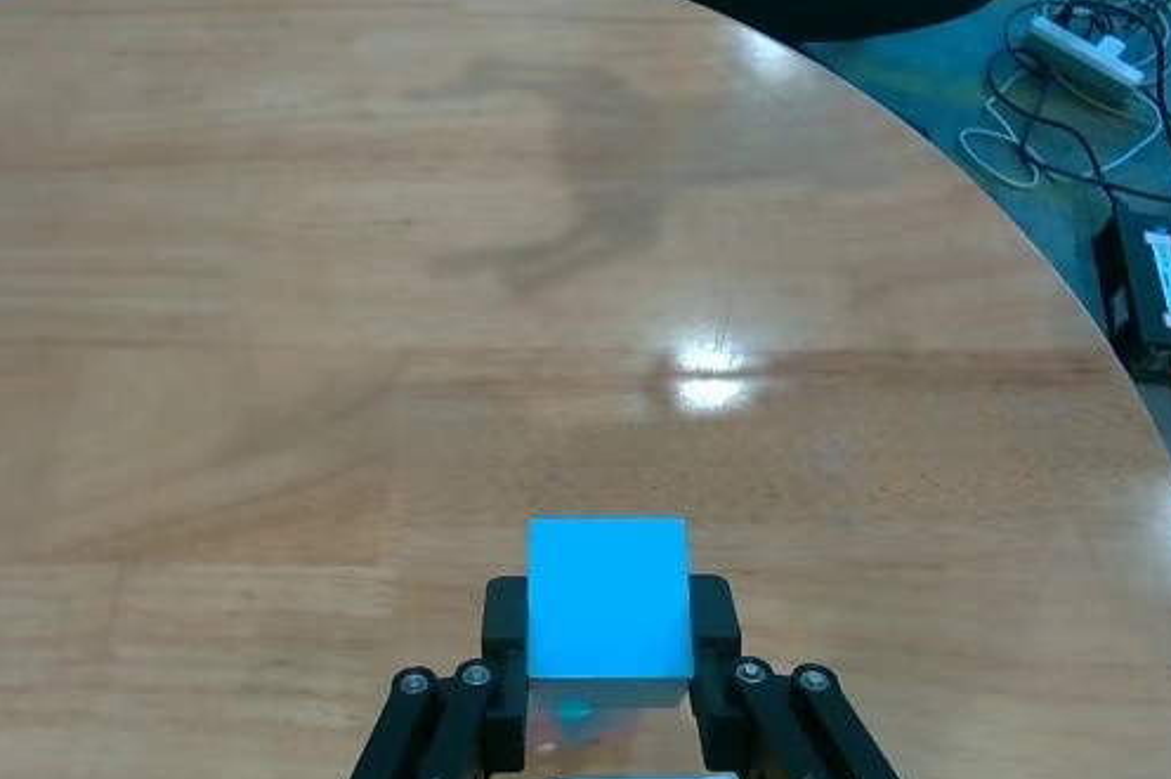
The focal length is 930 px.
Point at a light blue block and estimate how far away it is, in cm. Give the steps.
Location: (612, 619)
Endpoints: (610, 518), (610, 678)
Span in pixels = 678 − 518 = 160 px
True span ≈ 3.0 cm
Distance = focal length × true span / span in pixels = 930 × 3.0 / 160 = 17.4 cm
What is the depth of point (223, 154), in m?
0.360
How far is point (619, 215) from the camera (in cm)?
34.0
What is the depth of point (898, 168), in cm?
35.1
